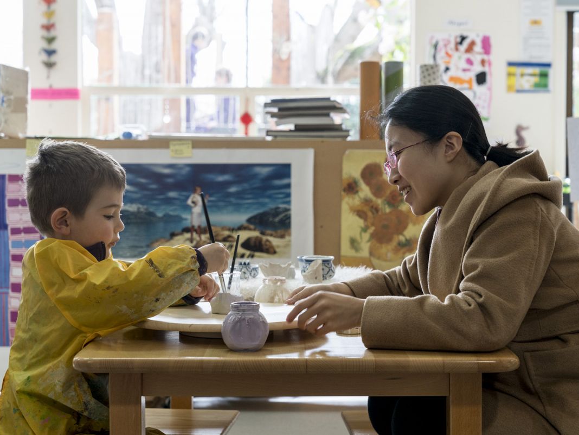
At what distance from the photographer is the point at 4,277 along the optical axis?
9.35 feet

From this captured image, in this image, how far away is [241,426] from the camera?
259 cm

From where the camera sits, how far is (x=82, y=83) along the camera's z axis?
4014mm

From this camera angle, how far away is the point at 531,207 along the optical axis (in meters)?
1.10

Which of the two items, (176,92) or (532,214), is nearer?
(532,214)

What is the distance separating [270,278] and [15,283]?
5.57ft

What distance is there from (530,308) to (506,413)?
0.58 feet

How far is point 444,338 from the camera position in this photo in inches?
40.0

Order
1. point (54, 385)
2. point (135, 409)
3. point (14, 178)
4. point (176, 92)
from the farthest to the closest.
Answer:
point (176, 92), point (14, 178), point (54, 385), point (135, 409)

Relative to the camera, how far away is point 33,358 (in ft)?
3.94

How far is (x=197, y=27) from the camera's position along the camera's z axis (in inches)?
160

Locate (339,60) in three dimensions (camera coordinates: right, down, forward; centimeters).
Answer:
(30, -94, 406)

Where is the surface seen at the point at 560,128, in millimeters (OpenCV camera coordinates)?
(1572, -515, 3904)

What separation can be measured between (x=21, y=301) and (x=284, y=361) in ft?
1.84

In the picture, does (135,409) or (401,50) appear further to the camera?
(401,50)

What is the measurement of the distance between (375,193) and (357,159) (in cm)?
15

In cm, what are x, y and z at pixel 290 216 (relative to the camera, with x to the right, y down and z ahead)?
(0, 0, 279)

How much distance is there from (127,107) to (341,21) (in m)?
1.39

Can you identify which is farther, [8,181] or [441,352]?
[8,181]

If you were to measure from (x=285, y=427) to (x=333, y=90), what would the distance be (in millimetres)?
2151

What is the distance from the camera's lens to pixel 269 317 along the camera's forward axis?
1.18 metres

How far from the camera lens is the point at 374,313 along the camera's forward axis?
1.05 meters

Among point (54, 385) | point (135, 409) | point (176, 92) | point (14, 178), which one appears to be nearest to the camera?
point (135, 409)
